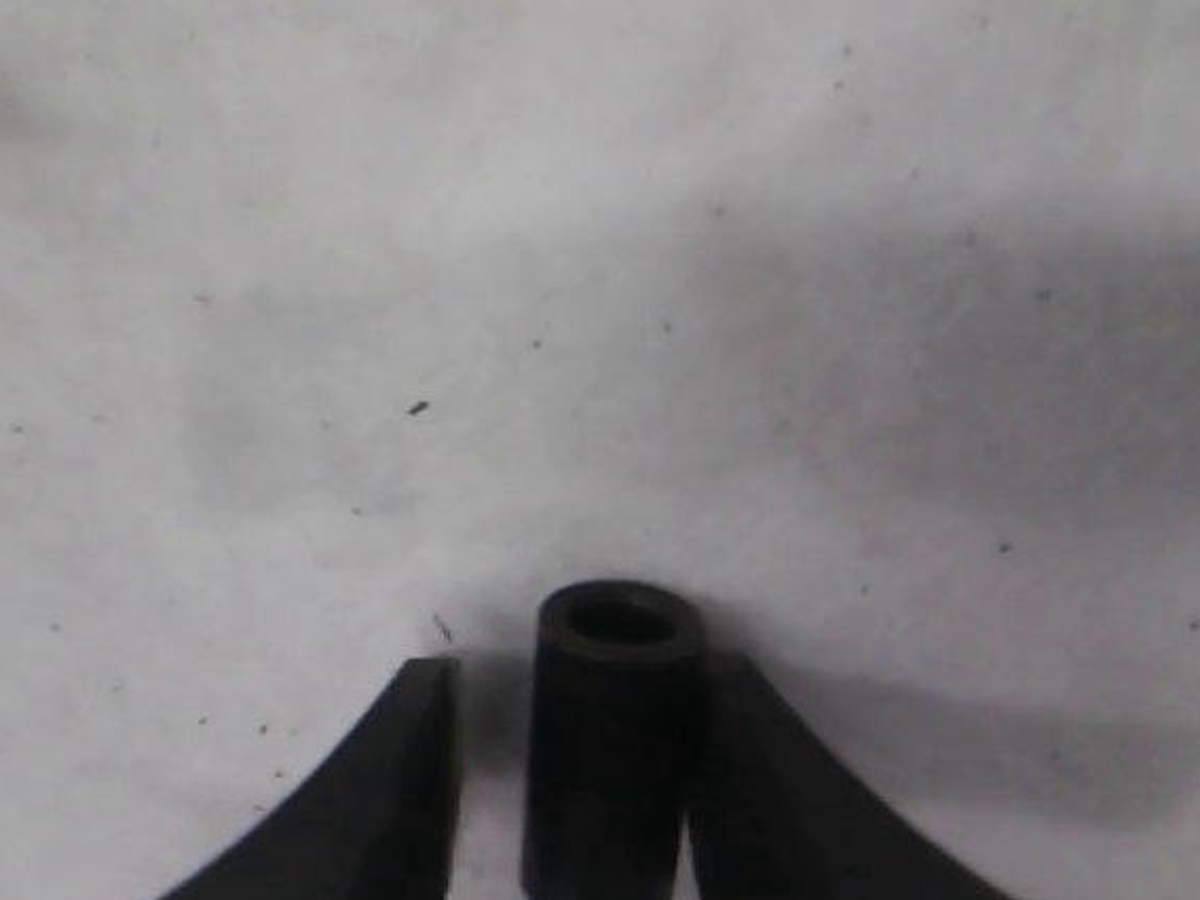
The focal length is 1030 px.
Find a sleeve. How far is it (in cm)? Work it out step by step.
Location: (613, 759)
Opposite edges: (529, 753), (700, 764)
Apparent size = sqrt((700 - 529)^2 + (764 - 753)^2) = 171 px
Physical size ≈ 1.8 cm
Depth = focal length * physical size / apparent size = 1030 * 1.8 / 171 = 10.8 cm
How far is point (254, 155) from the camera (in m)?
0.105
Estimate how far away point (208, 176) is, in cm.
10.6
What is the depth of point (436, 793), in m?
0.105
